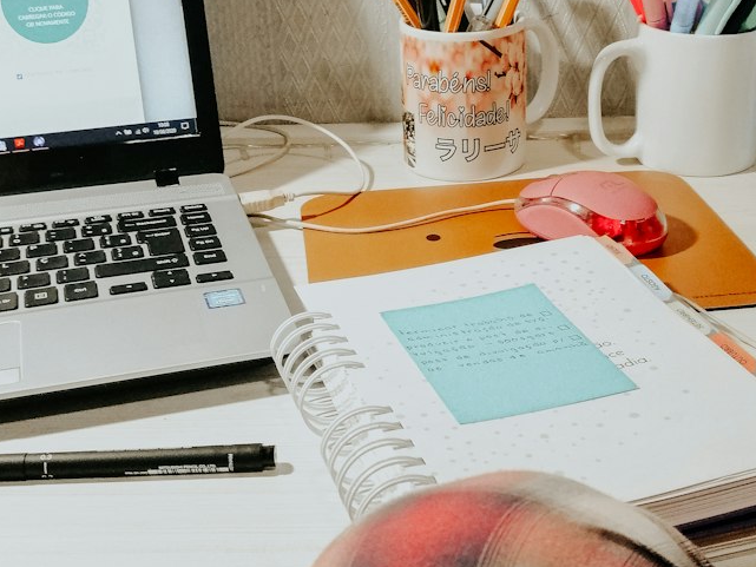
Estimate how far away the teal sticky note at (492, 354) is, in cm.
60.2
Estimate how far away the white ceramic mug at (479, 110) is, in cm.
86.7
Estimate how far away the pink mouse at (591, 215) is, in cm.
76.4
